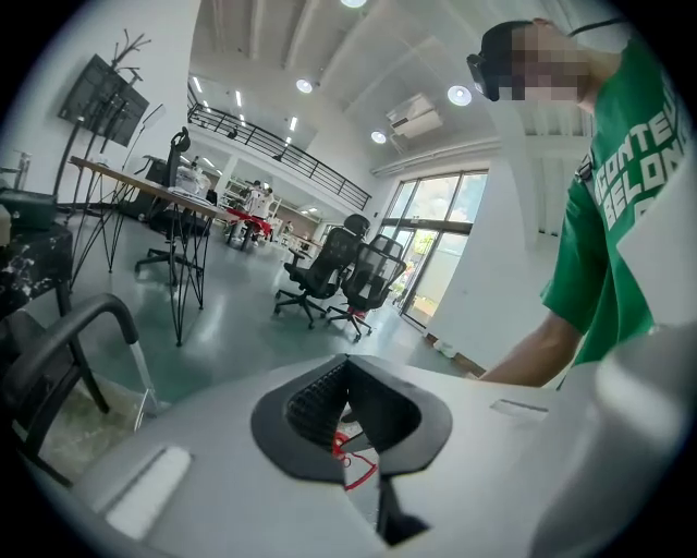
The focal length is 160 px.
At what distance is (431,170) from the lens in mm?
4388

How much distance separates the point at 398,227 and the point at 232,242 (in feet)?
16.09

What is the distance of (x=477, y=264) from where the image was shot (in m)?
2.73

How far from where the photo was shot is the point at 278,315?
5.029 ft

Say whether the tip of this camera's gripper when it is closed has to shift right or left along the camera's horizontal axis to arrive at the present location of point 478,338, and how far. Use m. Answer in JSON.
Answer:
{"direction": "right", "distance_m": 2.267}

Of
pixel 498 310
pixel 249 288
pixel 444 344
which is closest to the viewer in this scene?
pixel 249 288

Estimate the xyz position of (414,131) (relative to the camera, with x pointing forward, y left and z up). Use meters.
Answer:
(3.774, -1.983, 4.315)

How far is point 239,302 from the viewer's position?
1.39 meters

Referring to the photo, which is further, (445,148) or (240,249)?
(445,148)

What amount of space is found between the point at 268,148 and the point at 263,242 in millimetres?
3200

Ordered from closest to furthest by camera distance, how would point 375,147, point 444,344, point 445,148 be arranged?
point 444,344, point 445,148, point 375,147

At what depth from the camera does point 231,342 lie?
0.90m

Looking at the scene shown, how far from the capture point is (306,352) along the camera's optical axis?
47.66 inches

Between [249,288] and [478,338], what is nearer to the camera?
[249,288]

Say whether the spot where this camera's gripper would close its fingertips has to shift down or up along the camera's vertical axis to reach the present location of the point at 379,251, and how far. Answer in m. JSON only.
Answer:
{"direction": "up", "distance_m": 0.291}

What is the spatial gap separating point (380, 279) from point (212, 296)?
1626 millimetres

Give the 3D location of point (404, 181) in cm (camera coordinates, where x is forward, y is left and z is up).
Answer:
(578.4, -223.1, 371.8)

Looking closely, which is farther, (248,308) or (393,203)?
(393,203)

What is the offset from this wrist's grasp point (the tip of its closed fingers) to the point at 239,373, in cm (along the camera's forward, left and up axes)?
(61.9, 60.4, -48.2)

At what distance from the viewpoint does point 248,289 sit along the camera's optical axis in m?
1.73

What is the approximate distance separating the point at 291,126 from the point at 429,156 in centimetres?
495.4

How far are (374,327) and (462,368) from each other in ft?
5.60

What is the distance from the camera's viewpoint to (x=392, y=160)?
5.79m

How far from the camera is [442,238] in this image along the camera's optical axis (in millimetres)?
3882

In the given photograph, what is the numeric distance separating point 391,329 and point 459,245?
2.59 metres

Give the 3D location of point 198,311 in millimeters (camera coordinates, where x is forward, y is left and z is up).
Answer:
(962, 1106, -263)

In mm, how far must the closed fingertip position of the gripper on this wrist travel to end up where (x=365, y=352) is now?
1684
